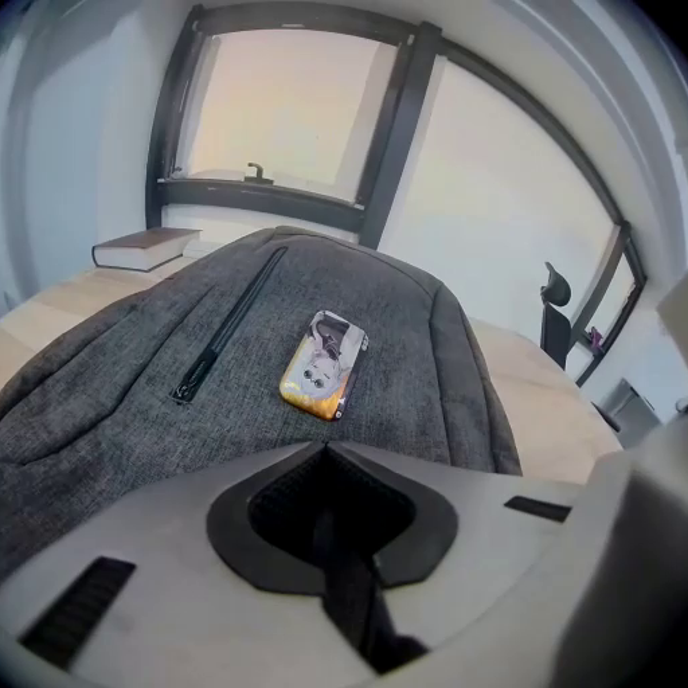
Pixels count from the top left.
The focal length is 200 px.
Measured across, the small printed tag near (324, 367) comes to 40 mm.
